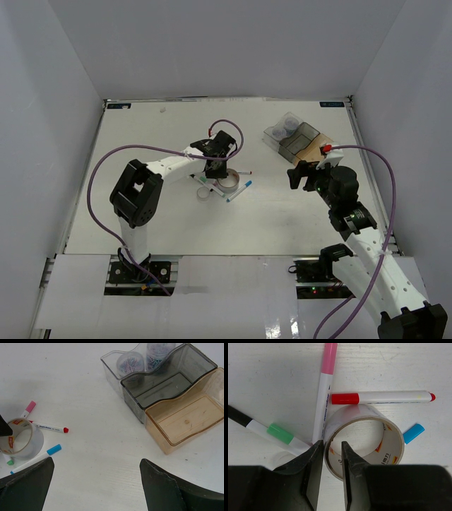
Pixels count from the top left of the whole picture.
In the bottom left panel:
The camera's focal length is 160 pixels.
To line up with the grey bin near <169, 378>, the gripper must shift right.
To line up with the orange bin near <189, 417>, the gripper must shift right.
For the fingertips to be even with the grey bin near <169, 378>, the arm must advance 272mm.
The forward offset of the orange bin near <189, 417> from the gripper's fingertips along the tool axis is 171mm.
